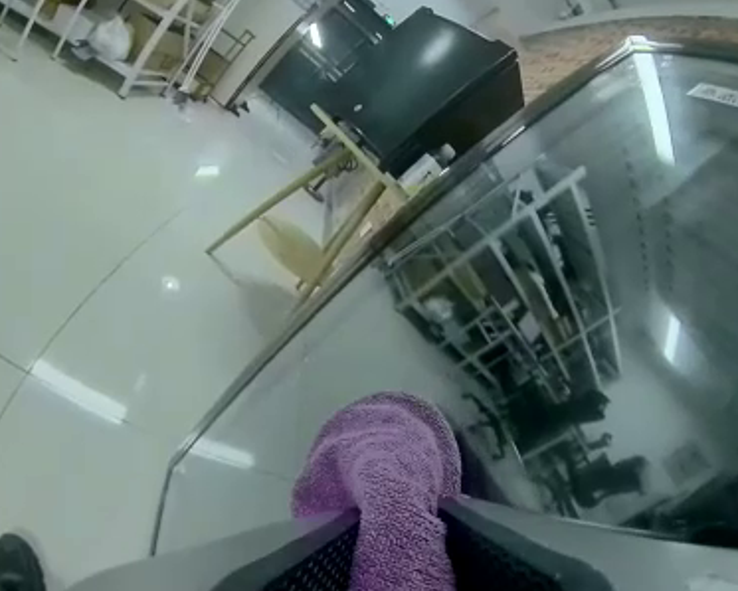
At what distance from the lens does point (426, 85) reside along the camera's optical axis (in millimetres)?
752

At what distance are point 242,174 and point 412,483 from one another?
7.599 feet

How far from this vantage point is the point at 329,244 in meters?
1.367

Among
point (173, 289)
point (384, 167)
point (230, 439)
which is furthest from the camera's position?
point (173, 289)

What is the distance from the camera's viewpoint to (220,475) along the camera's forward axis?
411 millimetres

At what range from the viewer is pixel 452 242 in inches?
11.09

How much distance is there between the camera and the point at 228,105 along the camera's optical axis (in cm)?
296.7

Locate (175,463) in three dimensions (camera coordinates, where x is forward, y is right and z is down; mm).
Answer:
(477, -394, 316)

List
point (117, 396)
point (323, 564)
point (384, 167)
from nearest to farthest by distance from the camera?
1. point (323, 564)
2. point (117, 396)
3. point (384, 167)

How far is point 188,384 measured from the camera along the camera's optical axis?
747mm

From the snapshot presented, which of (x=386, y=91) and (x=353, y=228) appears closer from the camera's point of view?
(x=386, y=91)

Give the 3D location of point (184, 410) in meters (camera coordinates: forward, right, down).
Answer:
(0.683, -0.491, 0.285)

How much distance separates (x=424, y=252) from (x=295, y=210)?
2.221m

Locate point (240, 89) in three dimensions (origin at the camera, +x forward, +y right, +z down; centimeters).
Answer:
(290.4, -138.7, -226.0)

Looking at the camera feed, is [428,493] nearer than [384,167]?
Yes

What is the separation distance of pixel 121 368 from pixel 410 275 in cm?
76.7

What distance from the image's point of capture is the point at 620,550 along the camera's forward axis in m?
0.040

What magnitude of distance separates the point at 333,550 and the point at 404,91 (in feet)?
3.196

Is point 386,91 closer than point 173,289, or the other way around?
point 386,91

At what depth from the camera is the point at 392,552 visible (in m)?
0.071

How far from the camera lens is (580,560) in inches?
1.65

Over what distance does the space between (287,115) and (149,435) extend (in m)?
4.236

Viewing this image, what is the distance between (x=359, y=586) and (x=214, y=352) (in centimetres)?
96.6
